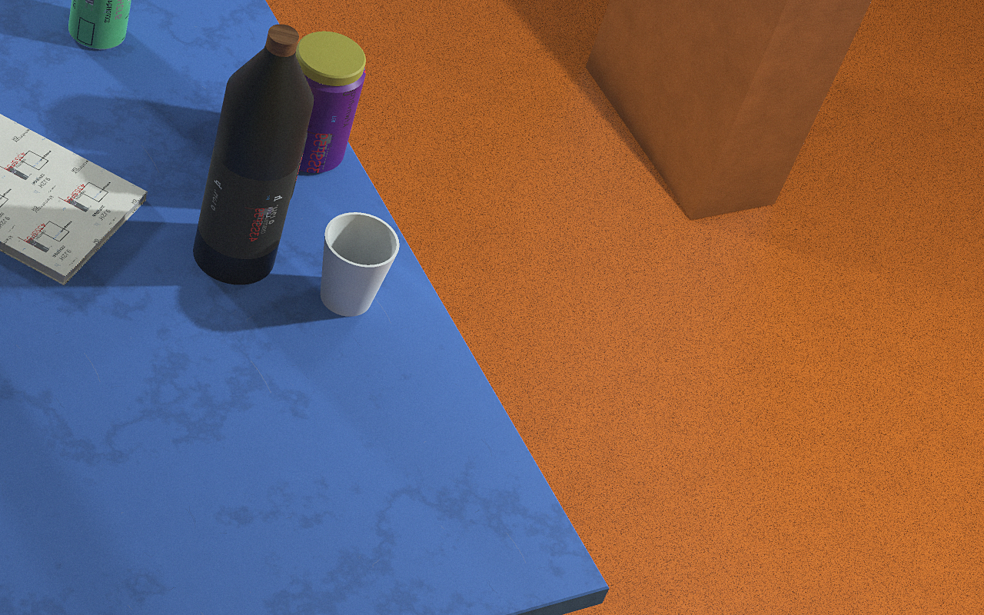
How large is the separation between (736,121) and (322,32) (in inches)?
49.12

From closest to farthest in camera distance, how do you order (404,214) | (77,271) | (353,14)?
(77,271) → (404,214) → (353,14)

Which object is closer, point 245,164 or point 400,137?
point 245,164

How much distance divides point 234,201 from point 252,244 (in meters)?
0.06

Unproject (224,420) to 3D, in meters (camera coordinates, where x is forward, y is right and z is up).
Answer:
(2.102, -0.267, -0.113)

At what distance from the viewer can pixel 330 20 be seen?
12.165 ft

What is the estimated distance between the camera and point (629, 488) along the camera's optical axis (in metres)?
3.14

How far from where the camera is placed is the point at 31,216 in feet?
7.24

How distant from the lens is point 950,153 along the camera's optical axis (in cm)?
388.4

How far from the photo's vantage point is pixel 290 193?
85.56 inches

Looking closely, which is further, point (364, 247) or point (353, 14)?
point (353, 14)

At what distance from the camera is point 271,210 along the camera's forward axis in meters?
2.16

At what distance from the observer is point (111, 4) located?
2.38 metres

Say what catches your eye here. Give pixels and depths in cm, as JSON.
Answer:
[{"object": "cup", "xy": [355, 261], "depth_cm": 225.8}, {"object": "bottle", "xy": [254, 163], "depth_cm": 210.4}]

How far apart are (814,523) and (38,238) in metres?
1.44

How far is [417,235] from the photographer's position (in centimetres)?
339.5

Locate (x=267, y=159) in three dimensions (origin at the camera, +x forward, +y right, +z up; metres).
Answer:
(2.101, -0.223, 0.147)

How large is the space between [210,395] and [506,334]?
121.5cm
